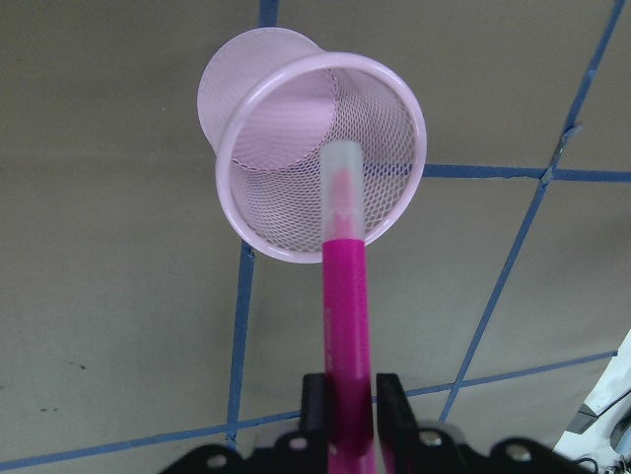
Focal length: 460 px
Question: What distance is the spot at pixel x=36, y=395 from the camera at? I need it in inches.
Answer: 12.5 in

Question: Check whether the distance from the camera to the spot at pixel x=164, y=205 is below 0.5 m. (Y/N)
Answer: Y

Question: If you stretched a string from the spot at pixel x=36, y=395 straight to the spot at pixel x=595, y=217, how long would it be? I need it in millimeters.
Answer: 477 mm

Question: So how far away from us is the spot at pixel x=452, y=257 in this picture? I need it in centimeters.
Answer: 38.3 cm

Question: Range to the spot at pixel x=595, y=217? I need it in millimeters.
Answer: 417 mm

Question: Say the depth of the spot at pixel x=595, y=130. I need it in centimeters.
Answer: 36.1 cm

